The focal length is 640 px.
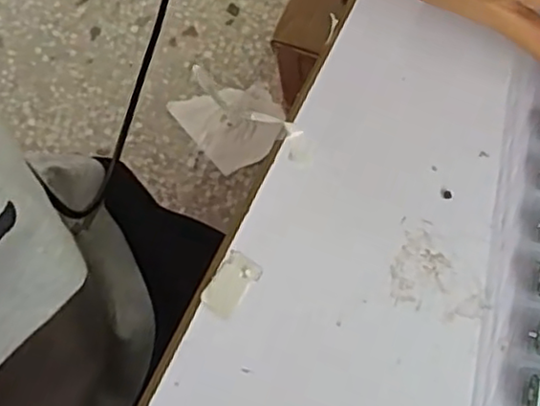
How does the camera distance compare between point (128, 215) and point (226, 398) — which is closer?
point (226, 398)

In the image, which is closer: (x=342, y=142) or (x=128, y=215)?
(x=342, y=142)

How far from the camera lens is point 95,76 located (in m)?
1.160

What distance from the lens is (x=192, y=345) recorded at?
0.873 feet

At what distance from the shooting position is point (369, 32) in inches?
12.02

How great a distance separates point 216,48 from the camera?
1166 mm

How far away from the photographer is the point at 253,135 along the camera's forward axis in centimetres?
110.5

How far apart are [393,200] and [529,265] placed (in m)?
0.065

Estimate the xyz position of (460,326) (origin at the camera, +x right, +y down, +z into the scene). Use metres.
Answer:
(0.078, 0.051, 0.259)

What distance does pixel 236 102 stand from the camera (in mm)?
1130

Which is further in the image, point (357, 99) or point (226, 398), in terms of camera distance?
point (357, 99)

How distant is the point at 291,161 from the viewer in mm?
286

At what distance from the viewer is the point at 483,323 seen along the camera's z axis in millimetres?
258

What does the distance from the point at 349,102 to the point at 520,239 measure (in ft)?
0.324

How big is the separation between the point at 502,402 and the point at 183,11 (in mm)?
1058

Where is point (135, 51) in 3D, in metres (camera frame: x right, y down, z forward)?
(-0.234, -0.269, 1.171)

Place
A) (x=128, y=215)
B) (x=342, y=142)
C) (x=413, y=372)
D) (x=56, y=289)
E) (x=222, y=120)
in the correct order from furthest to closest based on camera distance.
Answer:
(x=222, y=120)
(x=128, y=215)
(x=56, y=289)
(x=342, y=142)
(x=413, y=372)

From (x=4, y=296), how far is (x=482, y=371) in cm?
20.7

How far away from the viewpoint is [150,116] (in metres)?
1.134

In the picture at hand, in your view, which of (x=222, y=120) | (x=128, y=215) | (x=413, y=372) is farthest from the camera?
(x=222, y=120)

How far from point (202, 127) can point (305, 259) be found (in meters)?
0.873

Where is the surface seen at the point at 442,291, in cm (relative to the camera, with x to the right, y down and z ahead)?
(7.3, 3.7, 26.4)

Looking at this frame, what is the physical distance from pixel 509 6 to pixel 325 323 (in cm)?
15.3
